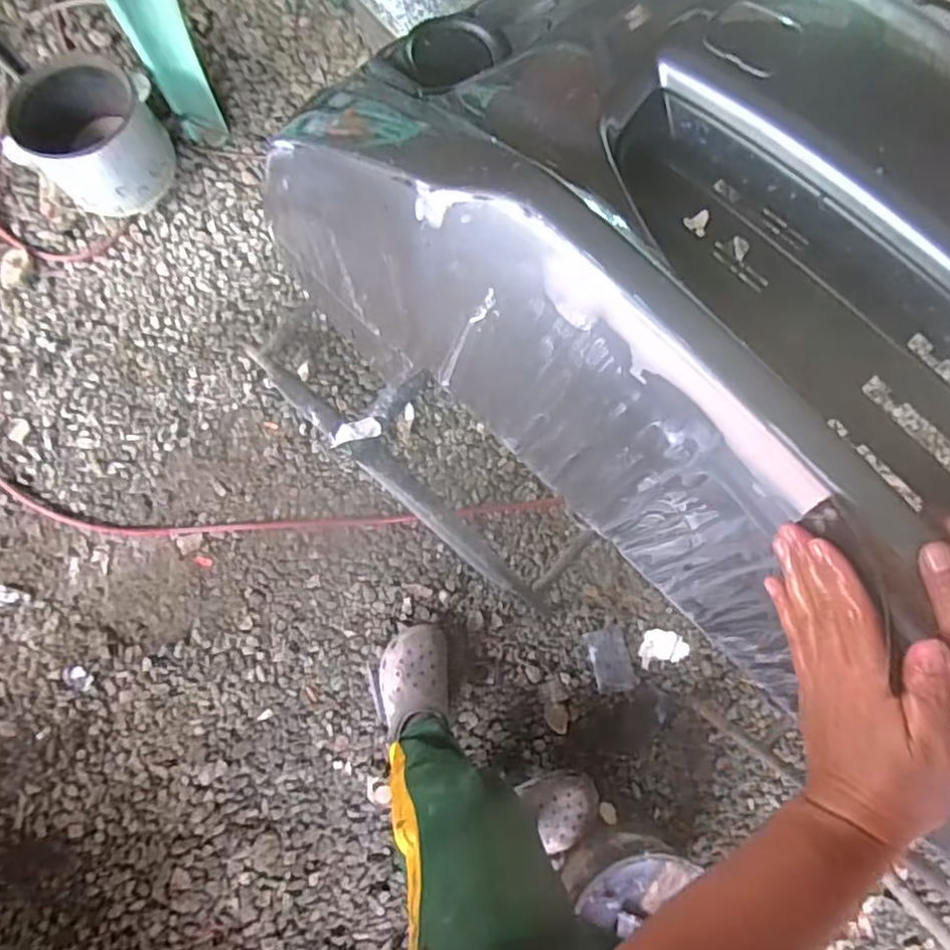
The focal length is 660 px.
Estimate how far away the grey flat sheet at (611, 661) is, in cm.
125.8
